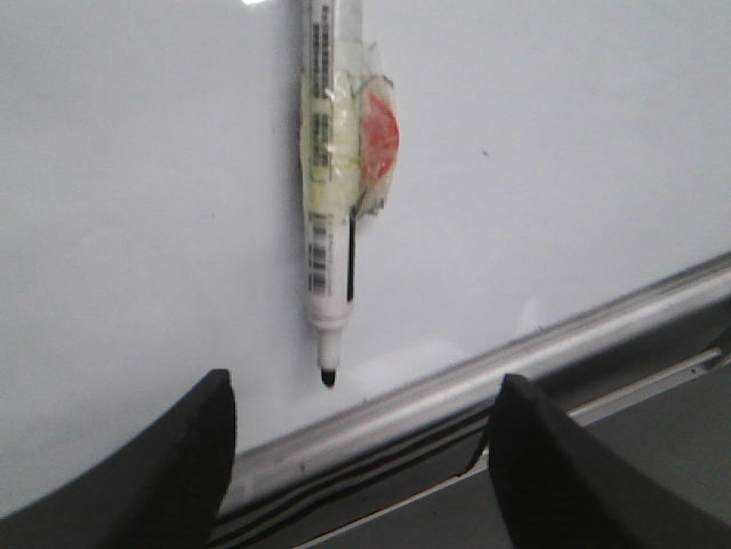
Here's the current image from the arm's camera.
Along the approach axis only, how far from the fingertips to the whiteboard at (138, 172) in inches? 2.2 in
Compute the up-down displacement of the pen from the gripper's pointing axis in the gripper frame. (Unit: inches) up 1.2 in
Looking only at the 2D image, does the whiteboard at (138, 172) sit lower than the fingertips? no
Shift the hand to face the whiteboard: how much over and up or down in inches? left 2.4 in, up 1.5 in
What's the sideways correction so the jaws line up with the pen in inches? left 0.3 in
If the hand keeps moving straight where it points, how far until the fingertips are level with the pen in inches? 1.9 in
